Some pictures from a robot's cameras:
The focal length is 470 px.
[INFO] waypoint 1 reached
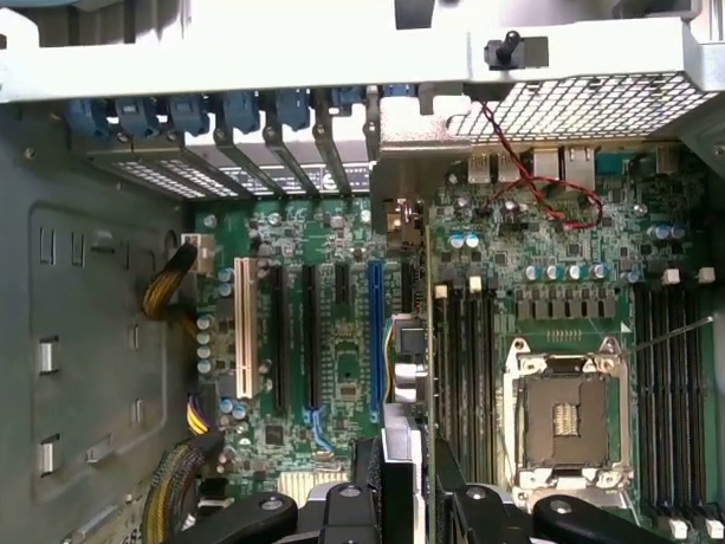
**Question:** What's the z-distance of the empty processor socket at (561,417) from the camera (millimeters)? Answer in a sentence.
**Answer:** Measured from the camera, the empty processor socket at (561,417) is 284 mm away.

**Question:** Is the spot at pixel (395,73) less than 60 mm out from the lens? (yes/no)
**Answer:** no

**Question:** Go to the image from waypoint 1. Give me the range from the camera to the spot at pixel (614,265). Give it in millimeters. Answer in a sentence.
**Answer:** Relative to the camera, the spot at pixel (614,265) sits at a depth of 287 mm.

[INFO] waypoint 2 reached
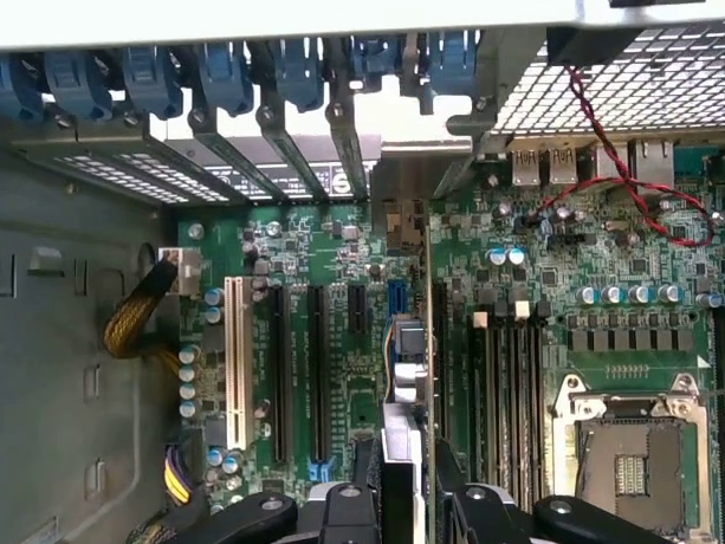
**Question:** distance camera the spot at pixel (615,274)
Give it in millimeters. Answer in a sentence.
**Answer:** Seen from the camera, the spot at pixel (615,274) lies at a depth of 236 mm.

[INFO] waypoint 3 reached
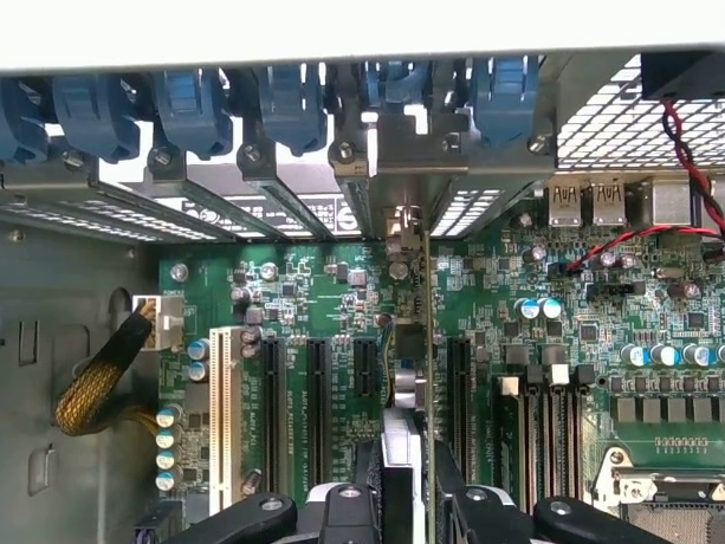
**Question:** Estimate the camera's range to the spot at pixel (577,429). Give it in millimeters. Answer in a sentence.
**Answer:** The depth at the spot at pixel (577,429) is 197 mm.

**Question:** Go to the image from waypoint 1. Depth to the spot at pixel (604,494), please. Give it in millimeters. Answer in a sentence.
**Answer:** The depth at the spot at pixel (604,494) is 278 mm.

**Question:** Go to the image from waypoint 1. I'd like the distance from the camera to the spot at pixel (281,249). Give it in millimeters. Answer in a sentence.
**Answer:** The depth of the spot at pixel (281,249) is 299 mm.

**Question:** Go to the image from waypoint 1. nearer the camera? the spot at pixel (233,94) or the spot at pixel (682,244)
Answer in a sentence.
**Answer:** Between the spot at pixel (233,94) and the spot at pixel (682,244), the one more in the foreground is the spot at pixel (233,94).

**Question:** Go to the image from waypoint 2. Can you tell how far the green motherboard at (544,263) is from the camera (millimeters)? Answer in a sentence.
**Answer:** The depth at the green motherboard at (544,263) is 239 mm.

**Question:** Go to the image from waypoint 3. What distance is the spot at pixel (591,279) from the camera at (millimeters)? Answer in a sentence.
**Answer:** The depth at the spot at pixel (591,279) is 203 mm.

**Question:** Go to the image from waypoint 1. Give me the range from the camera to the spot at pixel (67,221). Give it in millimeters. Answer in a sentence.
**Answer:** Seen from the camera, the spot at pixel (67,221) lies at a depth of 193 mm.

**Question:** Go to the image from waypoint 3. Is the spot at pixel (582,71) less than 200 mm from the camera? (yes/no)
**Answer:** yes

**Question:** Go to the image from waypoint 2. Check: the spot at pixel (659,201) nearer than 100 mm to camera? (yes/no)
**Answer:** no

